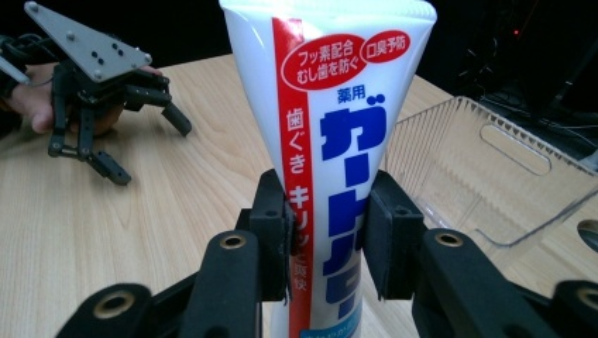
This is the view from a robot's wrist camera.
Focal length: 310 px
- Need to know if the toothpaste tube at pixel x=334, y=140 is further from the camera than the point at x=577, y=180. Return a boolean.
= false
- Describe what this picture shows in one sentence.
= A black gripper holds a white, red and blue tube of toothpaste with Japanese writing over a light wooden table, with a clear plastic bin on the right and a black mechanical hand by a person's hand on the left.
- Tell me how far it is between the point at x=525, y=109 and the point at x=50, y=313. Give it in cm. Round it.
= 211
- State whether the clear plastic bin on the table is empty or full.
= The clear plastic bin looks empty.
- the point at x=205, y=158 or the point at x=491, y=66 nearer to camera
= point at x=205, y=158
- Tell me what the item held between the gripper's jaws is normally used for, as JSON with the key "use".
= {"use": "cleaning teeth"}
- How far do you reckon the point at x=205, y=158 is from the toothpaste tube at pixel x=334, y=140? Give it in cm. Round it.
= 30
